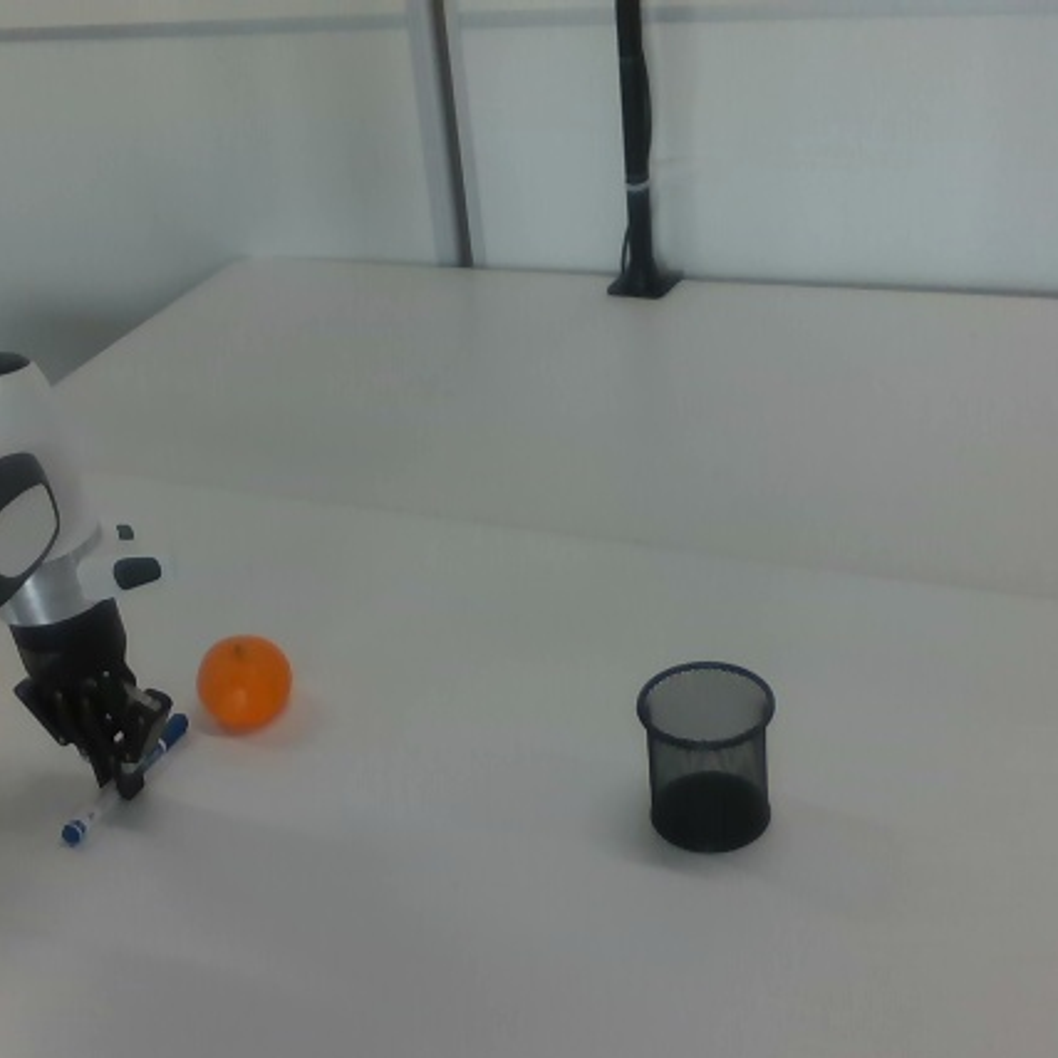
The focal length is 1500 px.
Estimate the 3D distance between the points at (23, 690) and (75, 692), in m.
0.054
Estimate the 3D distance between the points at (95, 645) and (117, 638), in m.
0.023
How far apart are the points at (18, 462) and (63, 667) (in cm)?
17.3
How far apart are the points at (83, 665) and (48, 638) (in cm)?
3.3
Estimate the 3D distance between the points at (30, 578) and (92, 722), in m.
0.142
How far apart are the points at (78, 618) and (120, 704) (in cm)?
7.8
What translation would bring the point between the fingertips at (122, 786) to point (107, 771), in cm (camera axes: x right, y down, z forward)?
-1.0, -1.2, -0.6
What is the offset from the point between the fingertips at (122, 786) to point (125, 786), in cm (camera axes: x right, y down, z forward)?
0.6, -0.3, -2.0
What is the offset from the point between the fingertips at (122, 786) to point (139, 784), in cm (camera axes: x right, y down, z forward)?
1.6, -0.4, -1.6
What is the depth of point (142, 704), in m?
1.077
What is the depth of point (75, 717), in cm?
111.1
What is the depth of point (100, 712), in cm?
109.2
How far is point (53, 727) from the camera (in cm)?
113.4
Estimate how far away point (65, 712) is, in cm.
110.6
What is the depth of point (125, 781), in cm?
113.7
